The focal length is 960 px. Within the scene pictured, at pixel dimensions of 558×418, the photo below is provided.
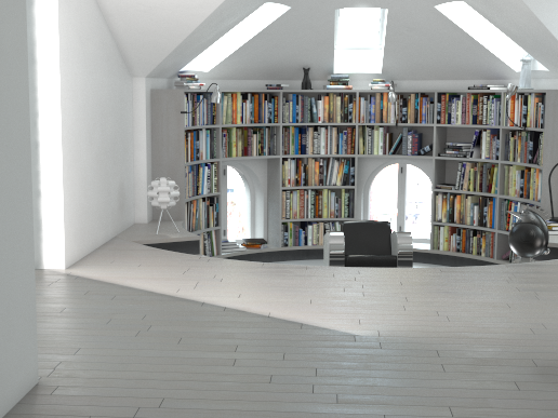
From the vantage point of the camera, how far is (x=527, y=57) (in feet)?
33.9

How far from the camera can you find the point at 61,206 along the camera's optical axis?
7135 millimetres

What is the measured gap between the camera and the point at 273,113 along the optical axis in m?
11.4

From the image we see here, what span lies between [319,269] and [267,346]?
2268 mm

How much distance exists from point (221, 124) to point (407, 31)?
232 centimetres

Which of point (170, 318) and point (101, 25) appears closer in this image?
point (170, 318)

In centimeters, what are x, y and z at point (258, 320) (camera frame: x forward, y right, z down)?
(562, -12, 66)

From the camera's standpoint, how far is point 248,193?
2122cm

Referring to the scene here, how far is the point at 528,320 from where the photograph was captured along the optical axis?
5691mm

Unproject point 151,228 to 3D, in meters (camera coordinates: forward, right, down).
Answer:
(9.41, -1.25, 0.19)

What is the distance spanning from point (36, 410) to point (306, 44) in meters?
7.75

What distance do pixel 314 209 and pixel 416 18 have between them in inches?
101

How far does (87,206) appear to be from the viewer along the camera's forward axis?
25.7 ft

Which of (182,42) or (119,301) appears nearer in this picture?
(119,301)

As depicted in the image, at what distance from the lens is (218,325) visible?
548 centimetres

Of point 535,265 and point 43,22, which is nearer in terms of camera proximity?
point 43,22

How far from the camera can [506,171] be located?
1066cm

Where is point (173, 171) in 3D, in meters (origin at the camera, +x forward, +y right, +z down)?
(9.97, -1.10, -0.39)

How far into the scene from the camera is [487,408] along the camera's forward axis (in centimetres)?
407

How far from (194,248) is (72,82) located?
220cm

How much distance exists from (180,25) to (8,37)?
4682mm

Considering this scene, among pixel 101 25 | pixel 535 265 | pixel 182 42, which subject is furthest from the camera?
pixel 182 42

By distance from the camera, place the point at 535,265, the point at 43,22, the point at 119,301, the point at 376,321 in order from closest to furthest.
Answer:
the point at 376,321 → the point at 119,301 → the point at 43,22 → the point at 535,265
